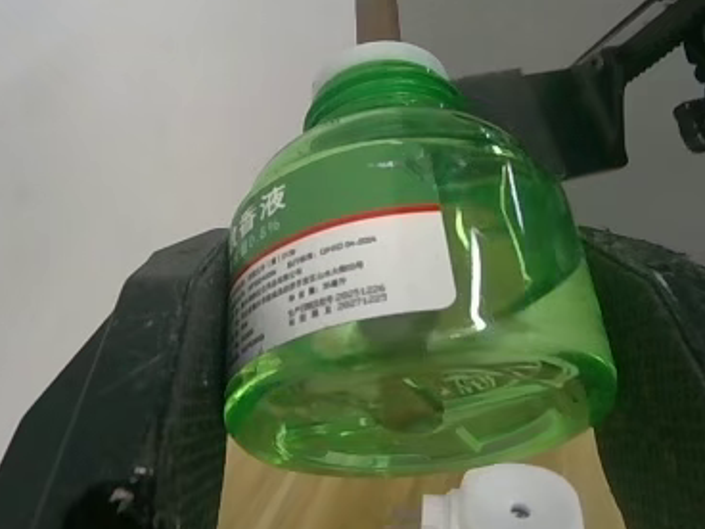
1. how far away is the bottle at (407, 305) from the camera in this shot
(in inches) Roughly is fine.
~3 inches.
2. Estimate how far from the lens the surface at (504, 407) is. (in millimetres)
~83 millimetres.
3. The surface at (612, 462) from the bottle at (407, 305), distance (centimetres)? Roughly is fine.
~3 centimetres.
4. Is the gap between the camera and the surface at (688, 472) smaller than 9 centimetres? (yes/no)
Yes.
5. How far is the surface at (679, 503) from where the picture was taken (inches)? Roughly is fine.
~3 inches.
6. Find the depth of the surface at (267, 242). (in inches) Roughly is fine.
~3 inches.
